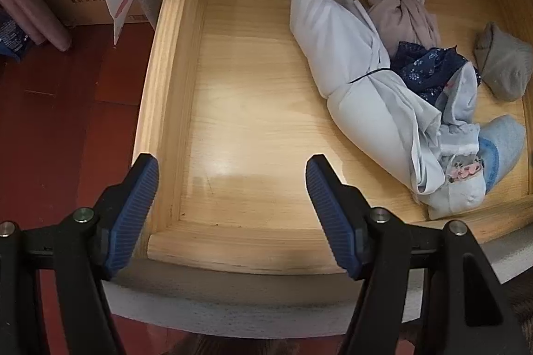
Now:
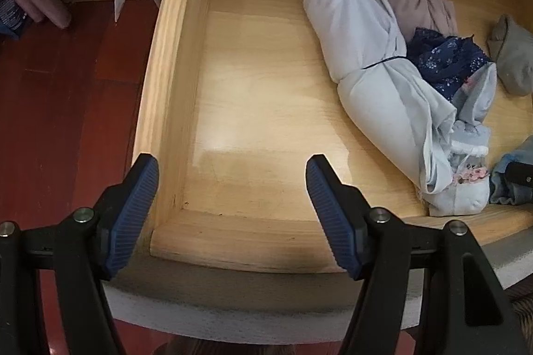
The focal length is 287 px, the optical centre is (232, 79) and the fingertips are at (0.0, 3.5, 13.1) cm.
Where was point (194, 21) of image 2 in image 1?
[188, 42]
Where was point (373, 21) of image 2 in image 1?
[356, 38]
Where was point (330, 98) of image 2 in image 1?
[320, 113]
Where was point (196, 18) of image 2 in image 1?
[189, 40]
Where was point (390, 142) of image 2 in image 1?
[380, 150]
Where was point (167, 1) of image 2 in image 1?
[162, 25]
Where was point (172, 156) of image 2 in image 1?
[169, 167]
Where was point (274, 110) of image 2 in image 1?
[266, 125]
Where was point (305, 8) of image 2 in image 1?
[291, 29]
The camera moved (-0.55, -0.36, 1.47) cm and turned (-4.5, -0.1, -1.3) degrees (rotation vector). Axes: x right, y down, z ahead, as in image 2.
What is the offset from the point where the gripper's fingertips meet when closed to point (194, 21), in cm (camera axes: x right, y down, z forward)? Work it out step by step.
Same point in image 1: (188, 42)
Lens distortion: small
Without the rotation = (188, 42) rotated by (4.5, 0.1, 1.3) degrees = (189, 18)
Parallax in x = 189 − 194 = -5 px, too small to triangulate
Depth by eye ≈ 19.5 cm
Right of the camera = (x − centre x) × depth ÷ focal length = (194 − 232) × 19.5 ÷ 287 = -2.6 cm
Down from the camera = (y − centre y) × depth ÷ focal length = (21 − 79) × 19.5 ÷ 287 = -3.9 cm
Offset = (right, down, depth) − fingertips = (-2.6, -3.9, 19.5) − (0.0, 3.5, 13.1) = (-2.6, -7.4, 6.4) cm
Between the fingers? no
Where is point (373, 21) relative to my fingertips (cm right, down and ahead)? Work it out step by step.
Same point in image 1: (356, 38)
Lens distortion: too large to triangulate
Depth by eye ≈ 17.9 cm
Right of the camera ≈ 9.8 cm
Down from the camera ≈ -4.0 cm
Offset = (right, down, depth) − fingertips = (9.8, -4.0, 17.9) − (0.0, 3.5, 13.1) = (9.8, -7.5, 4.8) cm
Between the fingers? no
